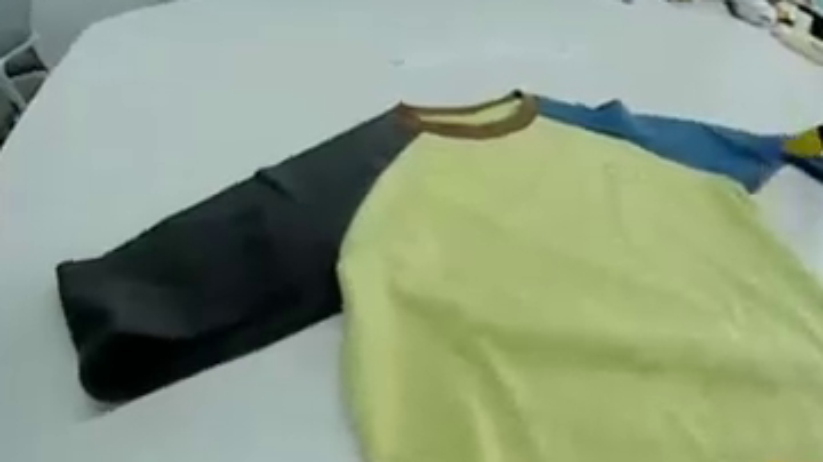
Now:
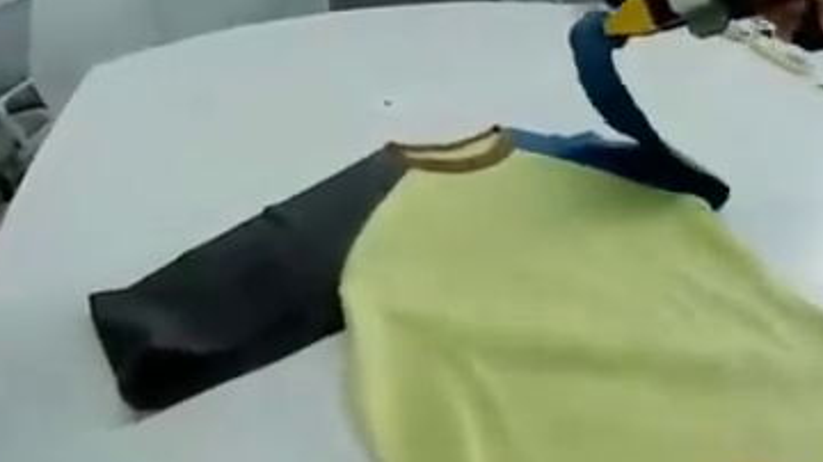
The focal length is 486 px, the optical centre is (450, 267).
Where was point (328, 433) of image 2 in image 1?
[318, 435]
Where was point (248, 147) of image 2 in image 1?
[244, 106]
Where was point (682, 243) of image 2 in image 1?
[716, 230]
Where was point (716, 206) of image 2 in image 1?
[752, 191]
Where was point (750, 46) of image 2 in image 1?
[771, 33]
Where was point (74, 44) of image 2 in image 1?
[77, 7]
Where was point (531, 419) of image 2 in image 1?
[554, 425]
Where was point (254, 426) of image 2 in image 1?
[234, 423]
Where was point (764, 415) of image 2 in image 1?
[802, 425]
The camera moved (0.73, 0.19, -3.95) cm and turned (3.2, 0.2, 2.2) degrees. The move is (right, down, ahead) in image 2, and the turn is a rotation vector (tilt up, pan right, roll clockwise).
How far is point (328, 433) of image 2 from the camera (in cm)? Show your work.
In image 1: (318, 435)
Lens distortion: too large to triangulate
Estimated depth ≈ 23.8 cm
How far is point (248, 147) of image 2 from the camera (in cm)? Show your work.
In image 1: (244, 106)
Lens distortion: too large to triangulate
Estimated depth ≈ 46.7 cm
